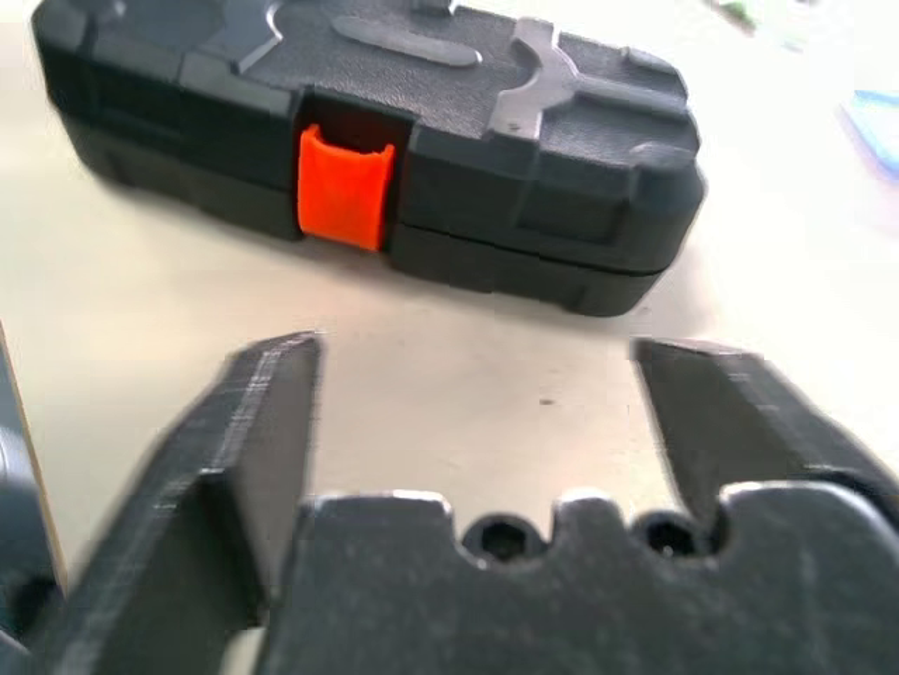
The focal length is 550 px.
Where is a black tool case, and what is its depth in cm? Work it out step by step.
Location: (422, 155)
Opposite edges: (36, 50), (701, 199)
Apparent span = √((701 − 36)² + (199 − 50)²) = 681 px
Actual span ≈ 22.2 cm
Depth = focal length × actual span / apparent span = 550 × 22.2 / 681 = 17.9 cm
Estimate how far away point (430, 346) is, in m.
0.177
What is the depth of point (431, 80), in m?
0.189
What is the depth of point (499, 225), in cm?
17.9
